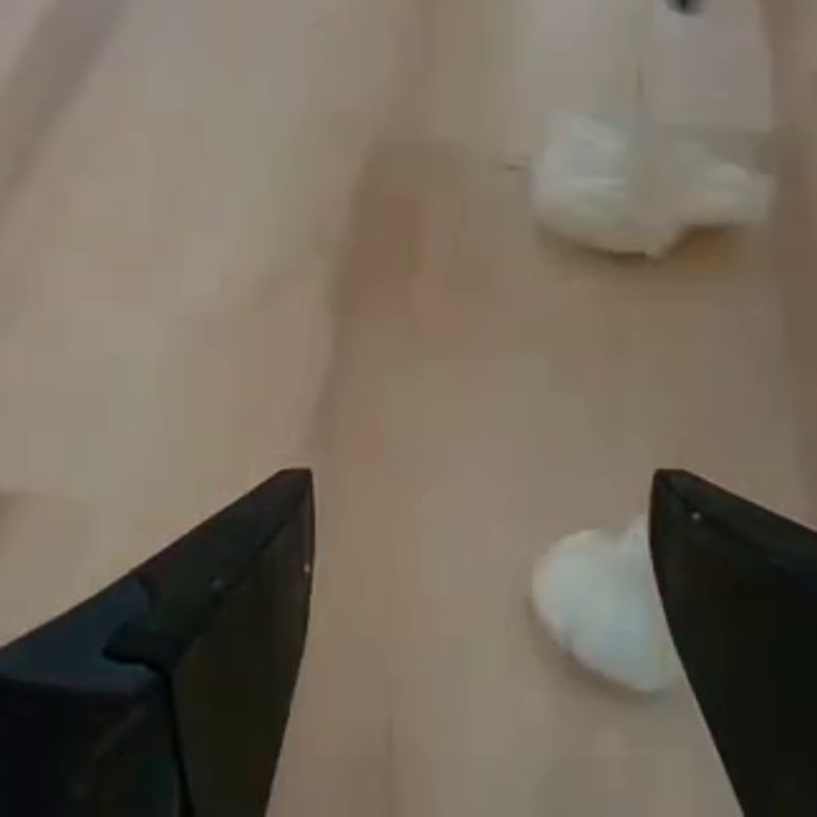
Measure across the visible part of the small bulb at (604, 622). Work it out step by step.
Actual size ≈ 3.6 cm
Endpoints: (583, 531), (618, 684)
Size in the image = sqrt((618 - 583)^2 + (684 - 531)^2) = 157 px
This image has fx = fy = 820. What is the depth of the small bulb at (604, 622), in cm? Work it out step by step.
Distance = focal length * actual size / size in the image = 820 * 3.6 / 157 = 18.8 cm
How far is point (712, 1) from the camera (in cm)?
32.3
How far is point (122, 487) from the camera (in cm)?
21.2
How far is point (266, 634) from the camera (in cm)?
8.4
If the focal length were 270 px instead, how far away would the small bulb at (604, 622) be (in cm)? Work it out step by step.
Distance = focal length * actual size / size in the image = 270 * 3.6 / 157 = 6.2 cm
